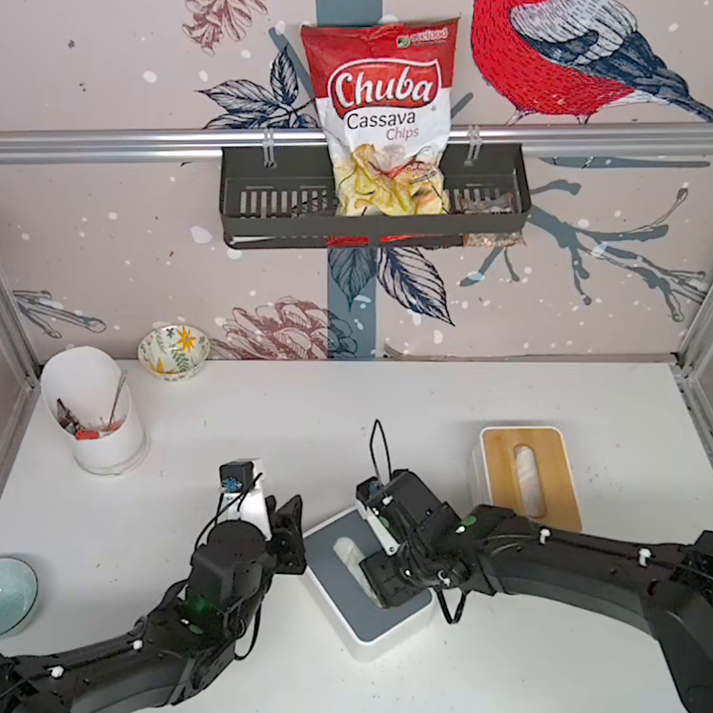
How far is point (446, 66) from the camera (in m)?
0.814
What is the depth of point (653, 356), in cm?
125.5
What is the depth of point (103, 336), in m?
1.225
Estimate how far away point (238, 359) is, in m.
1.261
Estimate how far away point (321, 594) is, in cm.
88.9
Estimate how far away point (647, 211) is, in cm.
108.2
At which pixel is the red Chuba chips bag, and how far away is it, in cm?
(386, 85), 80.6 cm
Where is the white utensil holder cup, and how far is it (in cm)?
(87, 390), 101.8 cm
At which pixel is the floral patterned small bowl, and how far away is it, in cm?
(168, 351), 122.7 cm
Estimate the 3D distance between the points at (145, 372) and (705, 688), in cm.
93.3
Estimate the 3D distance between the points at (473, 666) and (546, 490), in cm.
25.5
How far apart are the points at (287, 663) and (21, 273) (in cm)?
73.4
